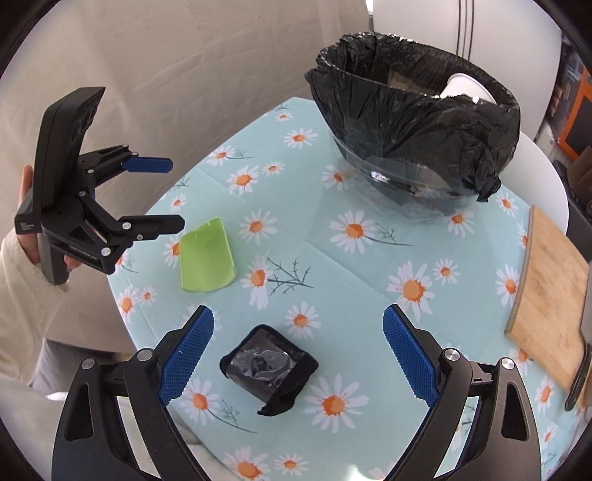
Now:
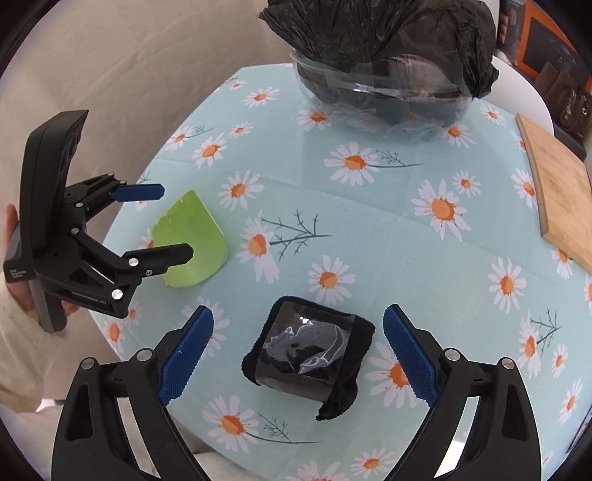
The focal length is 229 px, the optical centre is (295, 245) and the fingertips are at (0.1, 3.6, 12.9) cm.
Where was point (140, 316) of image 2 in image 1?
[153, 300]
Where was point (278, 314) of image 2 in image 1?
[253, 336]
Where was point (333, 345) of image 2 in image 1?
[280, 368]
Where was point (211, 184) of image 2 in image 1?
[236, 213]
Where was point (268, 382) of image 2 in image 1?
[234, 378]
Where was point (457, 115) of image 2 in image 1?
[457, 210]
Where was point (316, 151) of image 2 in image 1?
[327, 211]
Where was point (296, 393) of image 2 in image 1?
[250, 391]
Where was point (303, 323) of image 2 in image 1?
[268, 347]
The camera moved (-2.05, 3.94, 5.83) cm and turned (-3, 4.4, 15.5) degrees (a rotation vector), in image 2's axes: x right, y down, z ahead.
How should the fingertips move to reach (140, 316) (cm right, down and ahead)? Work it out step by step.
In image 1: (153, 300)
Lens distortion: too large to triangulate
Depth ~ 21.9 cm
Right of the camera ~ -18.6 cm
Down from the camera ~ 8.5 cm
From the fingertips = (right, down, depth) - fingertips = (-18.6, 8.5, 21.9) - (0.1, 3.6, 12.9) = (-18.7, 4.9, 9.0) cm
Between the fingers? no
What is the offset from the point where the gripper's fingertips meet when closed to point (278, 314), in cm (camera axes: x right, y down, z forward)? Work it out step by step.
In image 1: (253, 336)
Lens distortion: too large to triangulate
Depth ~ 14.3 cm
Right of the camera ~ -1.1 cm
Down from the camera ~ 4.5 cm
From the fingertips = (right, down, depth) - fingertips = (-1.1, 4.5, 14.3) - (0.1, 3.6, 12.9) = (-1.2, 0.9, 1.4) cm
Between the fingers? maybe
